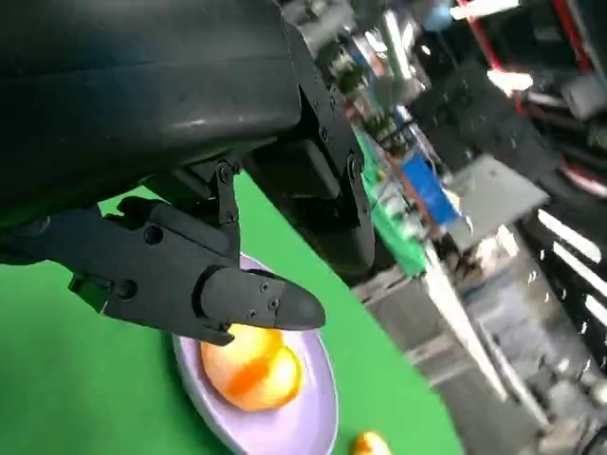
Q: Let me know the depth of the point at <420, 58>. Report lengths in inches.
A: 174 inches
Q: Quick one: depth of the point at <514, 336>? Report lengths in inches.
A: 160 inches
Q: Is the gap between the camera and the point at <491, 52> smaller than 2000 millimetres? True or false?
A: False
